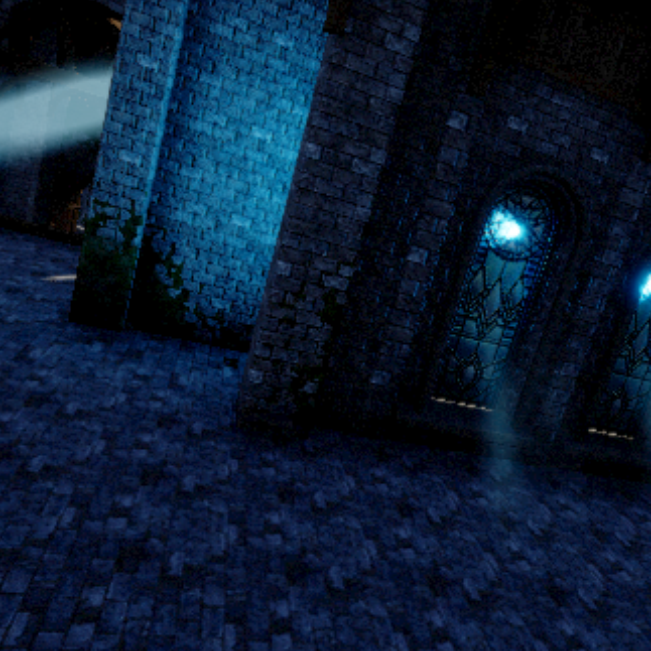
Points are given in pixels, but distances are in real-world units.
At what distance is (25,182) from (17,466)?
20684mm

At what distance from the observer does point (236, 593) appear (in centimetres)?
592

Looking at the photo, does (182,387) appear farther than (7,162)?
No

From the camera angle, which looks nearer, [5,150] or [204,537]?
[204,537]

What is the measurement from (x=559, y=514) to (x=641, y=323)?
393 cm

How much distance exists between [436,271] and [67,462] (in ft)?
17.5

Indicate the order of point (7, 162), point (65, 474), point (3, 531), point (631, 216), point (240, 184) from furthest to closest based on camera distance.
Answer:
point (7, 162) > point (240, 184) > point (631, 216) > point (65, 474) > point (3, 531)

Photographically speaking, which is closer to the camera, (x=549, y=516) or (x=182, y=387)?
(x=549, y=516)

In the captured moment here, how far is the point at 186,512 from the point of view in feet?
23.0

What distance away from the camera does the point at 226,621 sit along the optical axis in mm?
5546

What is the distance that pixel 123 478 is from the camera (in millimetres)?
7417

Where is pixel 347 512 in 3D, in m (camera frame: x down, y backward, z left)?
(2.24, -7.70, -0.30)

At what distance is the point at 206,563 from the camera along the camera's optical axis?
6.26 m

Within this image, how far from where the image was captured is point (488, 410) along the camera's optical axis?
10.6 meters

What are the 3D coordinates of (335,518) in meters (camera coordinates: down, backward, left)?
(2.25, -7.51, -0.15)

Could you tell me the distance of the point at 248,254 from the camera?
40.0 ft

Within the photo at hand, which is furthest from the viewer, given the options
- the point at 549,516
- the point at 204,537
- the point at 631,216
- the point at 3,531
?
the point at 631,216

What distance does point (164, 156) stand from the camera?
11.6m

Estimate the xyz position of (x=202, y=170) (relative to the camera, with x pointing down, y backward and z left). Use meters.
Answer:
(-2.63, -11.74, 1.98)

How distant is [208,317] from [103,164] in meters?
3.01

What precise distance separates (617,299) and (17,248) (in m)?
12.8

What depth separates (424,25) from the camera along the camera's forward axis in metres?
8.60

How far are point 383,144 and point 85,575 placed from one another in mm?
5880
